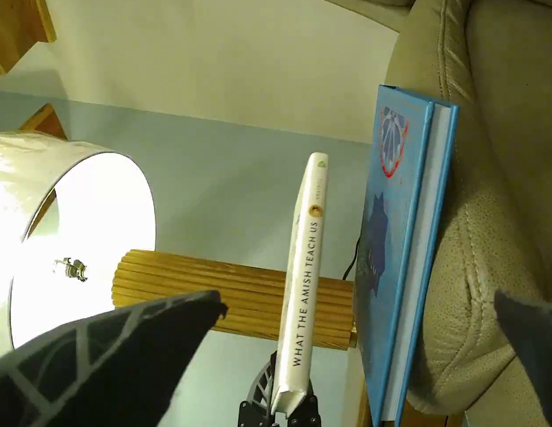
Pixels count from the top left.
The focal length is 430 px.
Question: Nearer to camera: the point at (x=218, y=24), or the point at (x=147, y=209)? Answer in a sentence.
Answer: Checking the point at (x=218, y=24) against the point at (x=147, y=209), the one with less depth is the point at (x=147, y=209).

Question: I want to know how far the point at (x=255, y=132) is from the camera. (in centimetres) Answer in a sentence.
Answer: From the viewpoint of this photo, the point at (x=255, y=132) is 157.6 cm away.

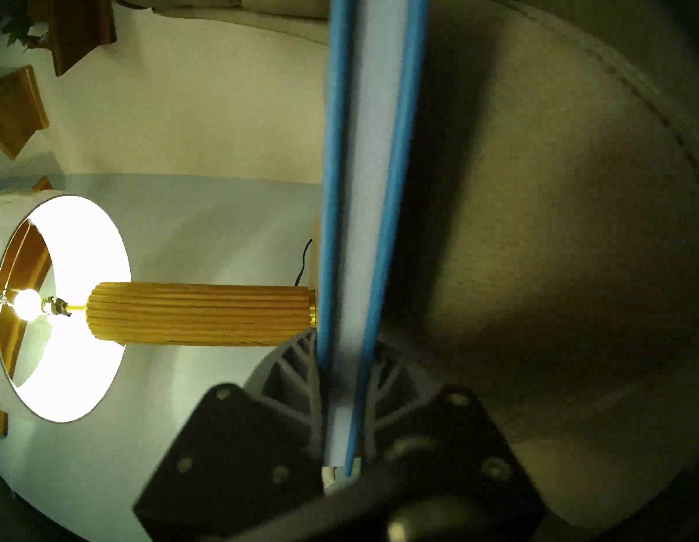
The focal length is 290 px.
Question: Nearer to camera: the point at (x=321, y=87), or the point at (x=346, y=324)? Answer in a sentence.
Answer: Checking the point at (x=321, y=87) against the point at (x=346, y=324), the one with less depth is the point at (x=346, y=324).

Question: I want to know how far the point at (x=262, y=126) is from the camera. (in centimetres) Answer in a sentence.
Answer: From the viewpoint of this photo, the point at (x=262, y=126) is 104.8 cm away.

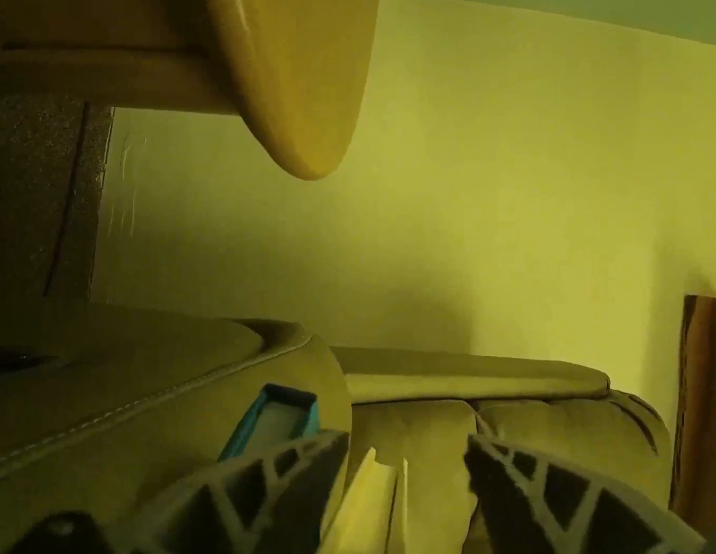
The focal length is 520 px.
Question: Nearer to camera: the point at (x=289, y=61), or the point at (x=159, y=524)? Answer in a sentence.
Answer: Checking the point at (x=289, y=61) against the point at (x=159, y=524), the one with less depth is the point at (x=159, y=524).

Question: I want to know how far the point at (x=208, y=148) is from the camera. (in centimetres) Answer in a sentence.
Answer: From the viewpoint of this photo, the point at (x=208, y=148) is 114.3 cm away.

